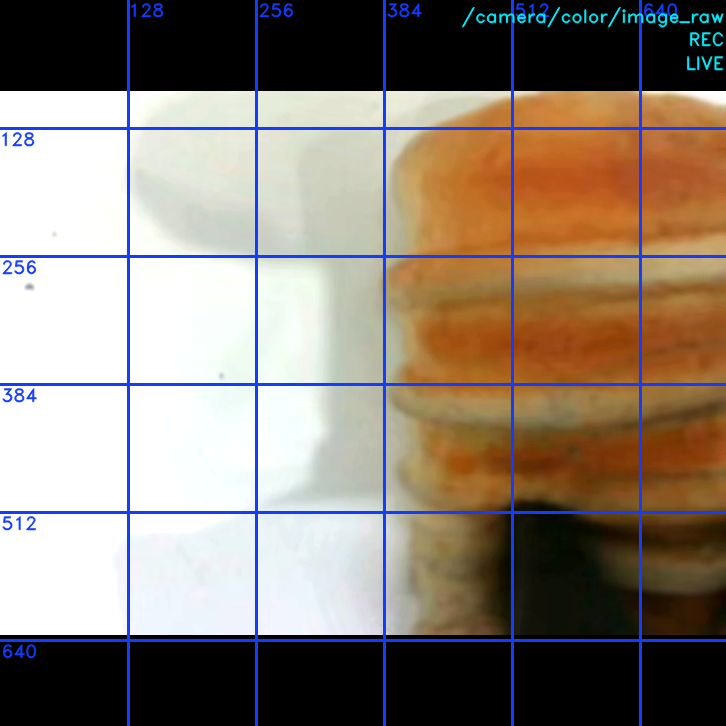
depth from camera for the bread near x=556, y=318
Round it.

about 10 cm

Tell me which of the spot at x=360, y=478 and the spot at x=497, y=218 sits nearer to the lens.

the spot at x=497, y=218

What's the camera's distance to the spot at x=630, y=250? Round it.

about 10 cm

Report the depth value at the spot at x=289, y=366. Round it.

about 13 cm

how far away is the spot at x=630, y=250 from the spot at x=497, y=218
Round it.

about 2 cm

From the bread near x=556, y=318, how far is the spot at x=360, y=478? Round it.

about 5 cm

